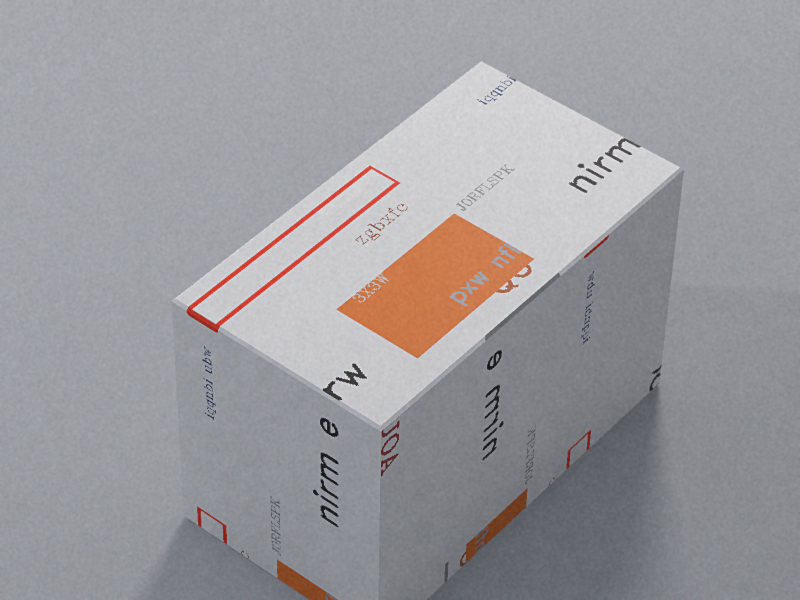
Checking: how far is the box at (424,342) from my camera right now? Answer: Approximately 0.680 m.
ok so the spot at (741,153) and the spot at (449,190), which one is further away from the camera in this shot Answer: The spot at (741,153).
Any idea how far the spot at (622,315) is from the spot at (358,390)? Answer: Approximately 0.102 m.
